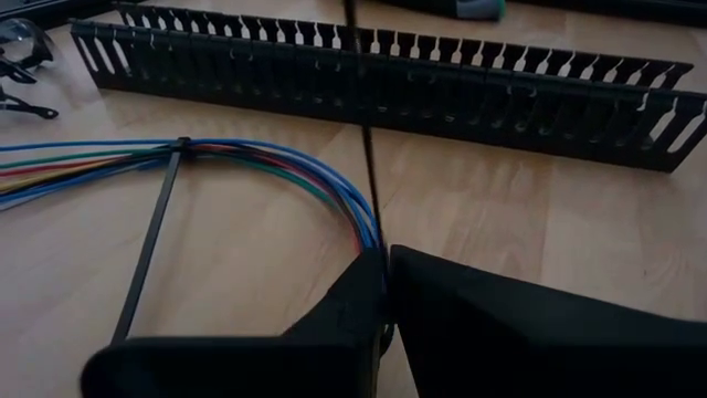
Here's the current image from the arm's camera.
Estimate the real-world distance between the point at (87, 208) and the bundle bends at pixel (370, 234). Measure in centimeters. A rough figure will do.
About 14cm
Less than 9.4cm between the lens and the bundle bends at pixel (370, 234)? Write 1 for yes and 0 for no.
0
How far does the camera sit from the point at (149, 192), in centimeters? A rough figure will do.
About 19cm
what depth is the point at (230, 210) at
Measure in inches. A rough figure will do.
About 7in
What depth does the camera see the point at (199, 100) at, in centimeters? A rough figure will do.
About 25cm
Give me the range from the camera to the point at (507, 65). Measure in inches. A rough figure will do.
About 9in
